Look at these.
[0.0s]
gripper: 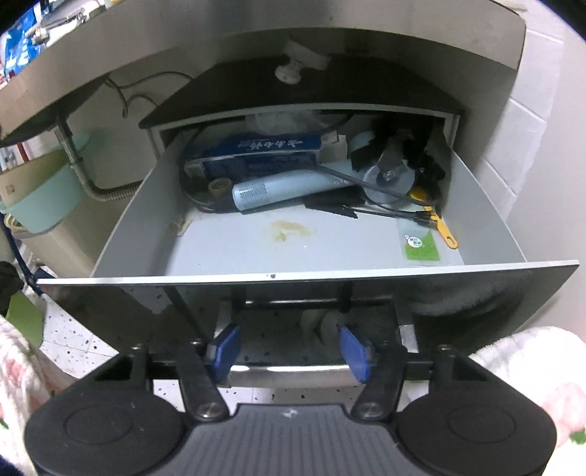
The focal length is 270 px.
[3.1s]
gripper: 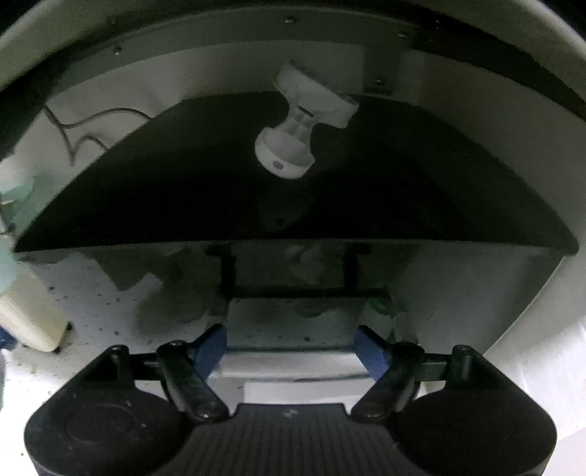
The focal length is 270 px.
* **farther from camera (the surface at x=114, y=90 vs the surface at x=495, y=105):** the surface at x=114, y=90
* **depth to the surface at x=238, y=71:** 37.3 cm
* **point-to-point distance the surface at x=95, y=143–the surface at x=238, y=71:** 36.5 cm
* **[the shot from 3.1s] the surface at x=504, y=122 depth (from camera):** 21.1 cm
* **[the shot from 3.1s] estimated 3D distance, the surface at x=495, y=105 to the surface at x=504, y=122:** 2.7 cm
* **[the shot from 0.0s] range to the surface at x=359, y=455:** 4.2 cm
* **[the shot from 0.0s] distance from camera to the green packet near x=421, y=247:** 31.0 cm
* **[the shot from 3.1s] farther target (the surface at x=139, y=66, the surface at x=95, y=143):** the surface at x=95, y=143
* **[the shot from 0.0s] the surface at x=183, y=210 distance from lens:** 37.8 cm
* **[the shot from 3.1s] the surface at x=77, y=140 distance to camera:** 42.9 cm
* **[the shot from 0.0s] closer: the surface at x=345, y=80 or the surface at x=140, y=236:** the surface at x=140, y=236
